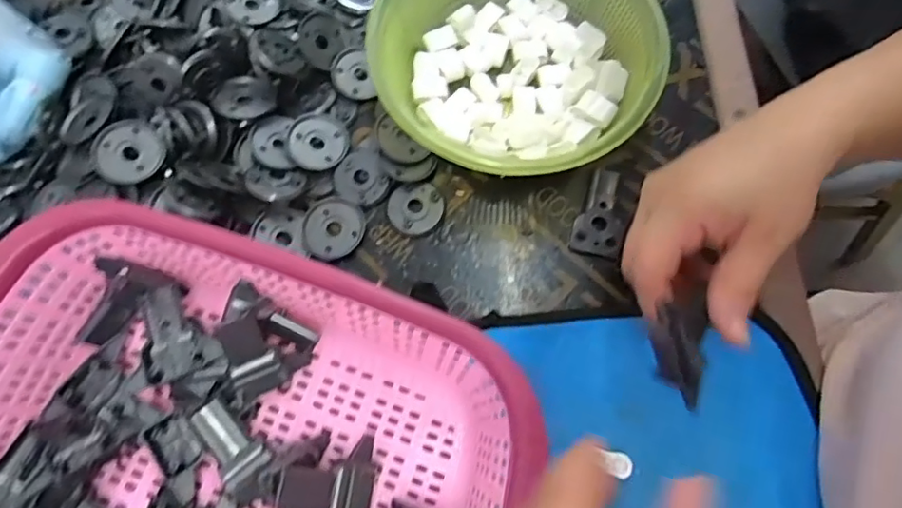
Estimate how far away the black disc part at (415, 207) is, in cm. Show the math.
Opposite edges: (386, 210), (445, 210)
Actual size ≈ 4.1 cm
Apparent size = 445 - 386 = 59 px
Focal length ≈ 570 px
Distance from the camera = focal length * actual size / apparent size = 570 * 4.1 / 59 = 39.6 cm
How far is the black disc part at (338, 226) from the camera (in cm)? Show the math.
Opposite edges: (334, 198), (334, 261)
Actual size ≈ 4.4 cm
Apparent size = 261 - 198 = 63 px
Distance from the camera = focal length * actual size / apparent size = 570 * 4.4 / 63 = 39.8 cm
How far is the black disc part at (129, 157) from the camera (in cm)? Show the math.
Opposite edges: (91, 153), (167, 153)
Actual size ≈ 5.1 cm
Apparent size = 167 - 91 = 76 px
Distance from the camera = focal length * actual size / apparent size = 570 * 5.1 / 76 = 38.2 cm
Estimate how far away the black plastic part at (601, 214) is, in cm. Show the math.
Opposite edges: (616, 170), (591, 257)
Actual size ≈ 6.2 cm
Apparent size = sqrt((616 - 591)^2 + (257 - 170)^2) = 91 px
Distance from the camera = focal length * actual size / apparent size = 570 * 6.2 / 91 = 38.8 cm
